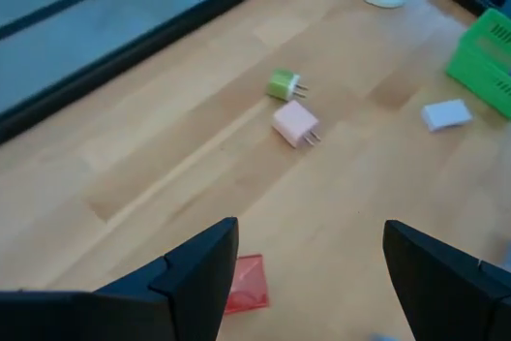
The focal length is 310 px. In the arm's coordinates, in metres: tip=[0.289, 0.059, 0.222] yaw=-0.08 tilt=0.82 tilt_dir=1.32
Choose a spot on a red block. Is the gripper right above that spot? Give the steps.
Red block: pixel (249, 296)
Spot straight below the gripper: (256, 291)
Gap right in the image ≈ -0.007 m
Gap up in the image ≈ -0.005 m
Image right, in the arm's axes = (cos(yaw), sin(yaw)) = (cos(-0.08), sin(-0.08)) = (0.997, -0.080)
Image up, in the arm's axes = (-sin(yaw), cos(yaw)) = (0.080, 0.997)
Move = gap right × image right + gap up × image up = -0.007 × (0.997, -0.080) + (-0.005) × (0.080, 0.997) = (-0.007, -0.004) m
Target = tip + move = (0.289, 0.059) + (-0.007, -0.004) = (0.282, 0.055) m
Length of the move = √((-0.007)² + (-0.004)²) = 0.008 m
Lined up (within 0.02 m)? 0.008 < 0.02, so yes
